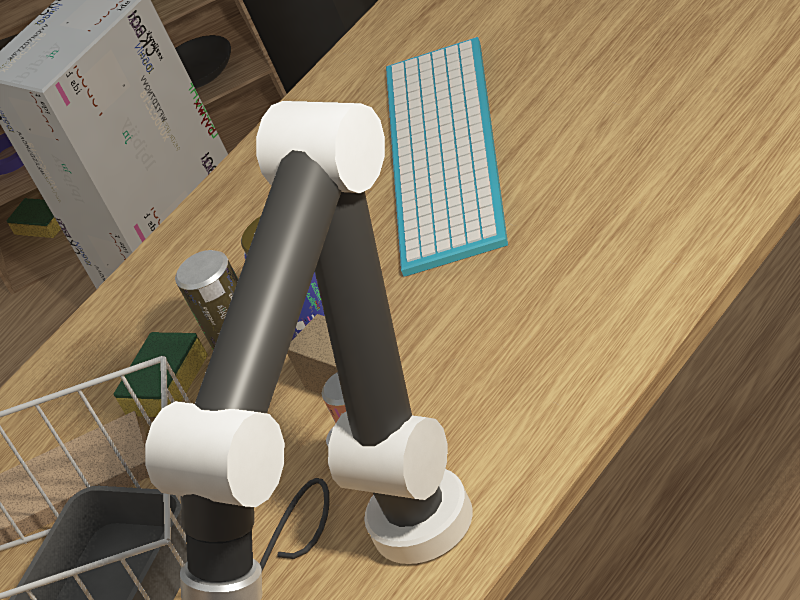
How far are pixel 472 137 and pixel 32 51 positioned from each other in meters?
1.23

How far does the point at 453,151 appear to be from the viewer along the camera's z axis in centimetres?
266.2

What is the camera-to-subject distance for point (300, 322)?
2.47 metres

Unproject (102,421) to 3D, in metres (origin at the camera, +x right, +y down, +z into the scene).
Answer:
(-0.352, 0.144, 2.534)

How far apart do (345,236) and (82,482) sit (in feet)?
1.88

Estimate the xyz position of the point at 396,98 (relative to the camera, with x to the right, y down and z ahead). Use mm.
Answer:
(-5, -263, 2791)

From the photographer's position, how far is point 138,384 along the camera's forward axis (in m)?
2.50

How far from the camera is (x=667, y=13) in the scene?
2753 mm

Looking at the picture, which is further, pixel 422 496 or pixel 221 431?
pixel 422 496

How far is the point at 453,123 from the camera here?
8.895 ft

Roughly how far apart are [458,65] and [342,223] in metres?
0.83

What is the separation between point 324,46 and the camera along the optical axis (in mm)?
4241

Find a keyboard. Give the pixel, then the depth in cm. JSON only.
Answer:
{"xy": [444, 158], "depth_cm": 265.8}

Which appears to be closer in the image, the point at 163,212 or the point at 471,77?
the point at 471,77

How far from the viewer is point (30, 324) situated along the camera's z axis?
13.818 ft

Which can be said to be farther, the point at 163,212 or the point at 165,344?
the point at 163,212

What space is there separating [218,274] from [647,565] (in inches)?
40.90

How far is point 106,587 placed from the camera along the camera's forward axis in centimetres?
231.6
